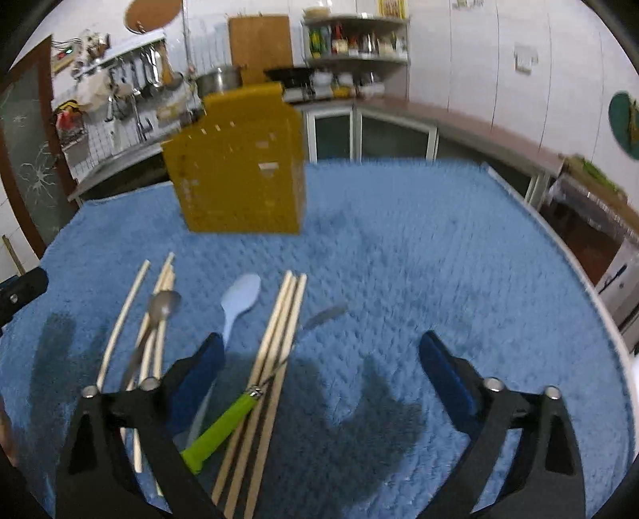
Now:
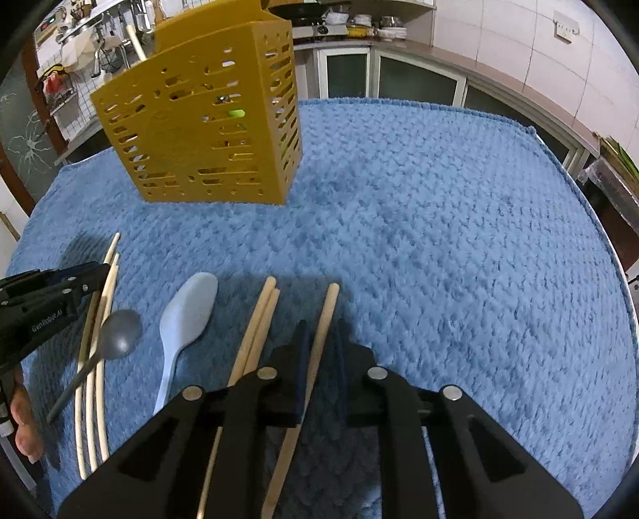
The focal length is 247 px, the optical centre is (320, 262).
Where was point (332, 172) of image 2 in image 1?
[328, 214]
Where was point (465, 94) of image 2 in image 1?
[437, 144]
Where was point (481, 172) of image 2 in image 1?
[437, 205]
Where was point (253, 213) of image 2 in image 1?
[278, 239]
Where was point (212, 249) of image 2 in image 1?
[254, 261]
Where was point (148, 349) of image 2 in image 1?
[208, 321]
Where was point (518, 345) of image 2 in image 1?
[463, 303]
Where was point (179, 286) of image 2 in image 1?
[232, 282]
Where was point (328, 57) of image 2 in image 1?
[316, 118]
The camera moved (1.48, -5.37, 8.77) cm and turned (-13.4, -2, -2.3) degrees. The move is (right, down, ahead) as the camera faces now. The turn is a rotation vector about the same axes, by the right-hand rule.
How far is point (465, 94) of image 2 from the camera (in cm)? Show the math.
In image 1: (437, 144)
Lens distortion: too large to triangulate
Depth by eye ≈ 65.1 cm
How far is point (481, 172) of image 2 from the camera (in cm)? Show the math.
In image 1: (437, 205)
Lens distortion: too large to triangulate
Depth by eye ≈ 19.9 cm
